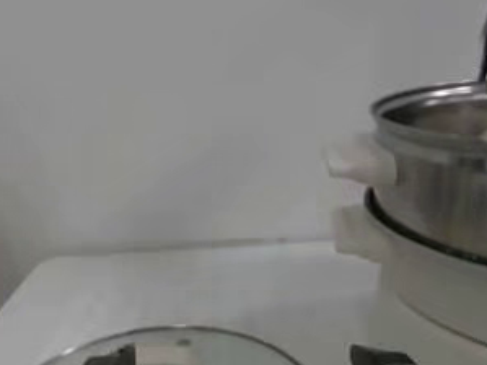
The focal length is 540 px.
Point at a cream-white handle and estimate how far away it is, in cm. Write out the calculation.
Position in the image: (359, 162)
Edge pixels: (324, 160), (394, 160)
Span in pixels = 394 - 324 = 70 px
True span: about 4.8 cm
Depth = focal length * true span / span in pixels = 540 * 4.8 / 70 = 37.0 cm
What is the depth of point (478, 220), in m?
0.31
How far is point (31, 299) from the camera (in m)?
0.68
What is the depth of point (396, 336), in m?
0.40
